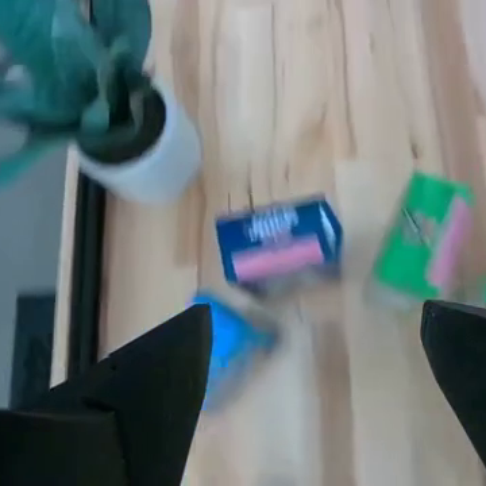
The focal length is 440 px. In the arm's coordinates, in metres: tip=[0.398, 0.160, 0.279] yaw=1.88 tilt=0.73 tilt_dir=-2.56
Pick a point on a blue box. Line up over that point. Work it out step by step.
Blue box: at (232, 336)
Spot straight below the gripper: (368, 381)
Gap right in the image: about -0.072 m
Gap up in the image: about 0.021 m
Image right, in the arm's axes = (cos(yaw), sin(yaw)) = (cos(1.88), sin(1.88)) = (-0.304, 0.953)
Image up, in the arm's axes = (-sin(yaw), cos(yaw)) = (-0.953, -0.304)
Move = gap right * image right + gap up * image up = -0.072 * (-0.304, 0.953) + 0.021 * (-0.953, -0.304) = (0.002, -0.075) m
Target = tip + move = (0.398, 0.160) + (0.002, -0.075) = (0.400, 0.085) m
Length of the move = sqrt(0.002^2 + (-0.075)^2) = 0.075 m
Already lined up (within 0.02 m)? 0.075 >= 0.02, so no
